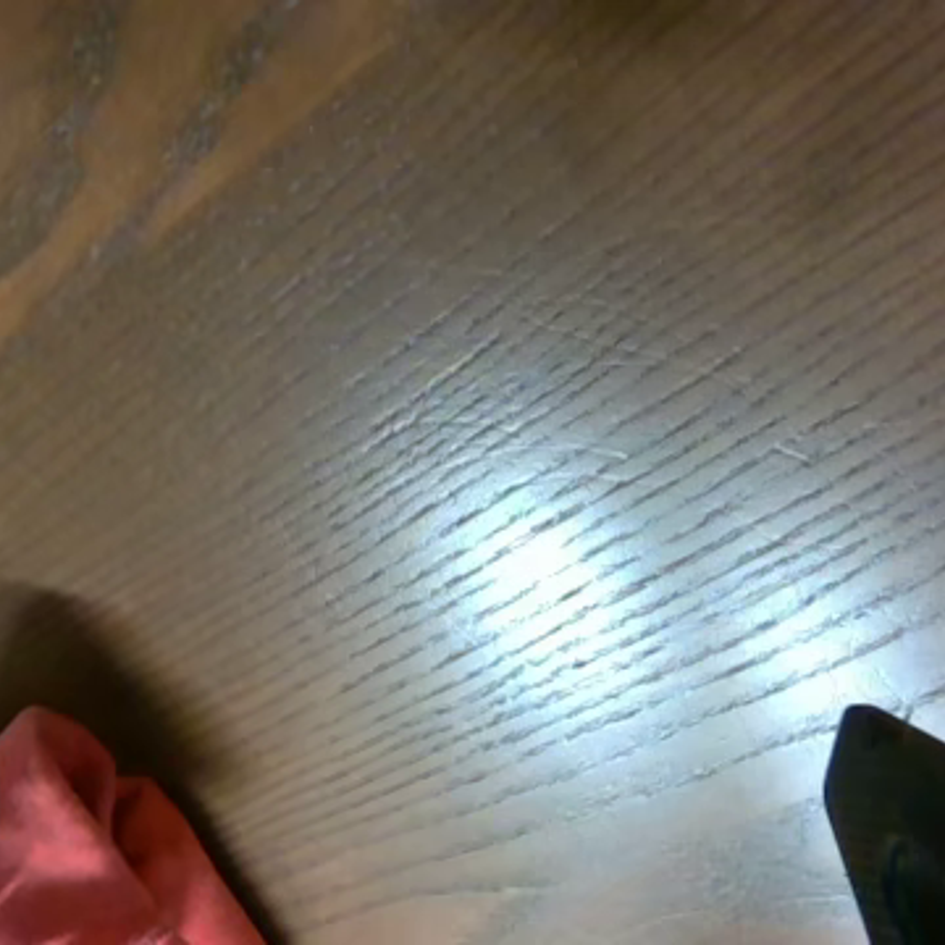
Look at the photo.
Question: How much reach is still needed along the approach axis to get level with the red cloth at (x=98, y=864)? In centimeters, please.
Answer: 6.1 cm forward.

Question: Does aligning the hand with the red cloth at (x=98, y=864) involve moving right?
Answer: No

